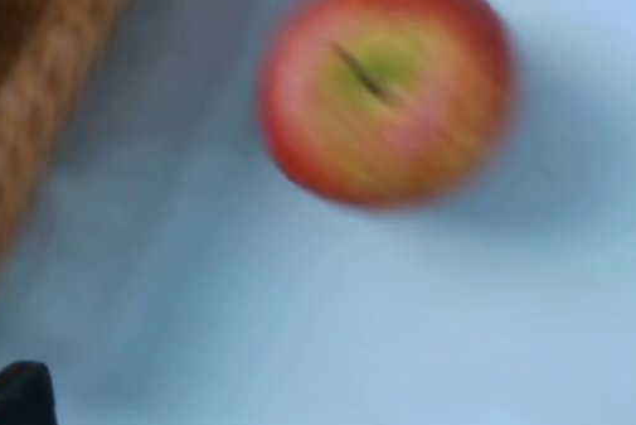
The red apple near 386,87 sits 12cm from the gripper's fingertips.
